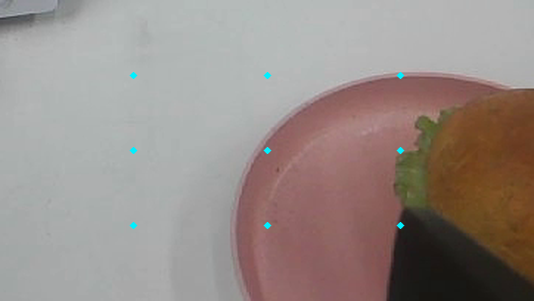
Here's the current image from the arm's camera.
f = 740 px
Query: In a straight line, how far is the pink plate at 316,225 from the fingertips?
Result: 28 centimetres
